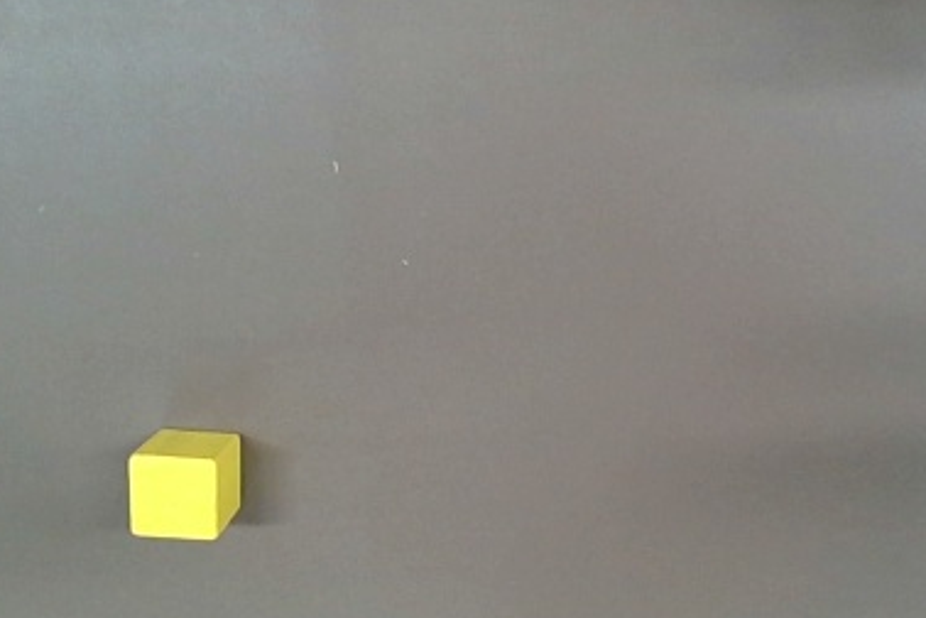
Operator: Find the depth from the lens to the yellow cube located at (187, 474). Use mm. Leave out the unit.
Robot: 529
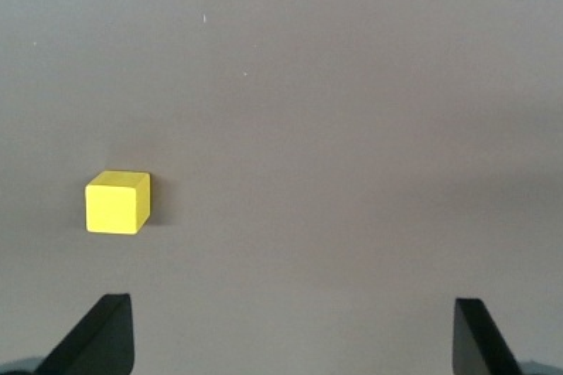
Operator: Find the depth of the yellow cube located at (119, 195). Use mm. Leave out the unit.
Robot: 530
